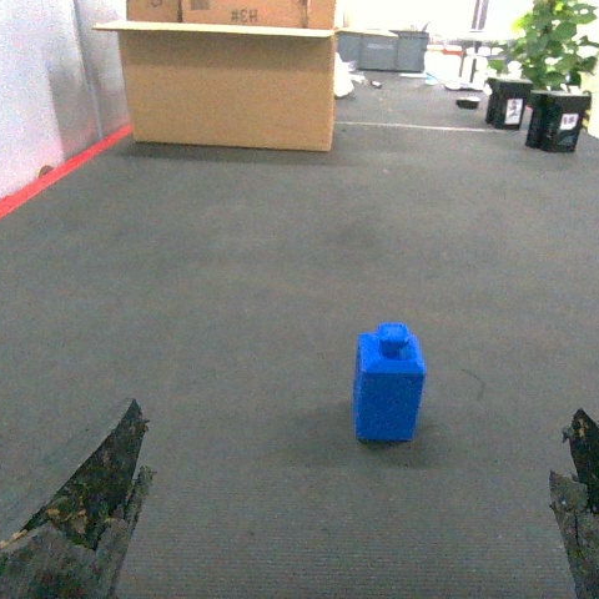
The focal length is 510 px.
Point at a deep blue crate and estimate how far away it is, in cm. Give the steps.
Position in the image: (391, 368)
Edges: (355, 382), (423, 382)
Apparent span = 423 − 355 = 68 px
True span ≈ 4.9 cm
Depth = focal length × true span ÷ apparent span = 510 × 4.9 ÷ 68 = 36.8 cm
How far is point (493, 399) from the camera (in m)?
0.44
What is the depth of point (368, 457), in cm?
38.0
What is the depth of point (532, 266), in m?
0.68
